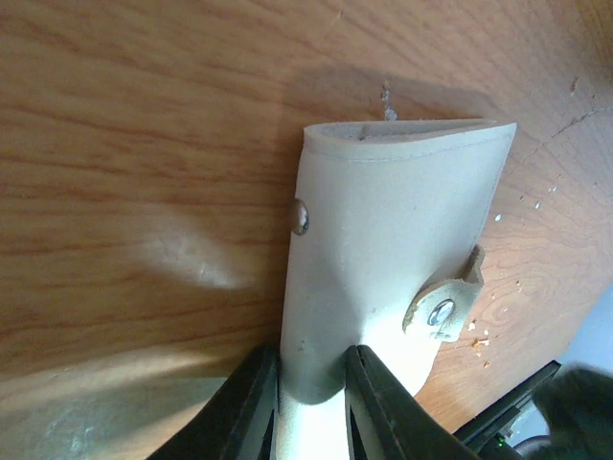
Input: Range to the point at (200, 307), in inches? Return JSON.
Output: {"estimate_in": 2.8}
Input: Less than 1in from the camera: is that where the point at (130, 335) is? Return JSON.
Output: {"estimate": false}
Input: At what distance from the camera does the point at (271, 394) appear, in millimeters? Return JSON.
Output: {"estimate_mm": 82}
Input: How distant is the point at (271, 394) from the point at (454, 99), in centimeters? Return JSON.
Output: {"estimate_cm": 7.9}
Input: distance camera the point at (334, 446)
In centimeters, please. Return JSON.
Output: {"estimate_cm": 10.9}
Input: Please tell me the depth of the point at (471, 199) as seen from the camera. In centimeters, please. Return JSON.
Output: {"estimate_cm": 9.7}
